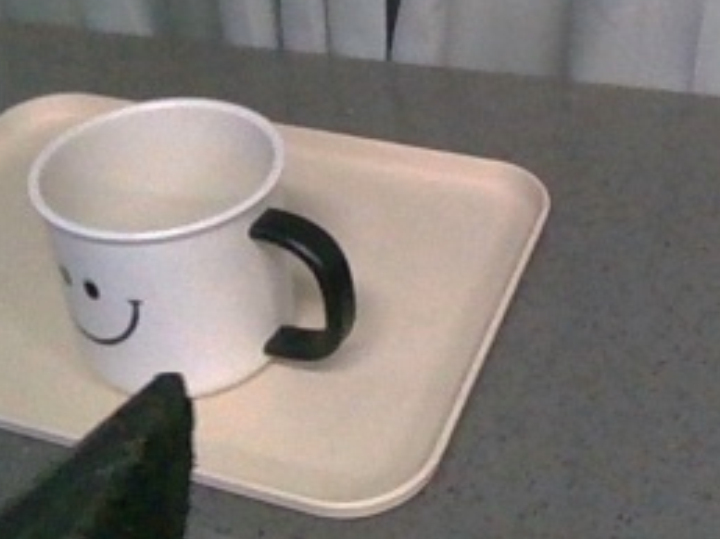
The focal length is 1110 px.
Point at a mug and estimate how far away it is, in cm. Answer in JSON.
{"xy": [154, 193], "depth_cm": 45.8}
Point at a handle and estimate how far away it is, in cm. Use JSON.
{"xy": [290, 231], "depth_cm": 39.8}
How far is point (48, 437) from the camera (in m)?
0.412
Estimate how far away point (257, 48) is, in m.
0.697
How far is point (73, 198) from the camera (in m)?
0.435
